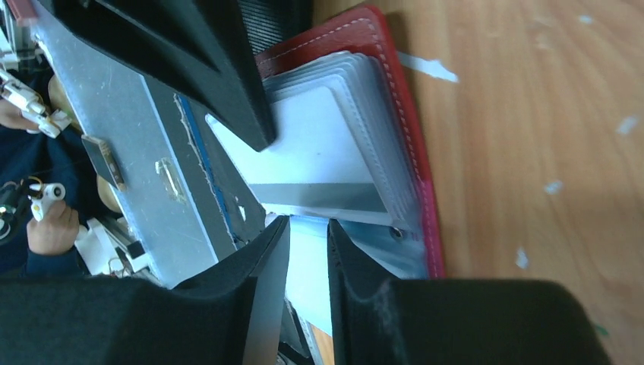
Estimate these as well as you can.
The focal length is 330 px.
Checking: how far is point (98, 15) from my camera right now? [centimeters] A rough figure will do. 11 centimeters.
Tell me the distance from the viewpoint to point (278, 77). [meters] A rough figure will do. 0.12 meters.
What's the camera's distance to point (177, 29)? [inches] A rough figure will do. 4 inches.
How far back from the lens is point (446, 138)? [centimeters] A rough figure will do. 10 centimeters.
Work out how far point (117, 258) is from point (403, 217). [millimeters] 846 millimeters.
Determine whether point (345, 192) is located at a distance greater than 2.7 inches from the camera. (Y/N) Y.
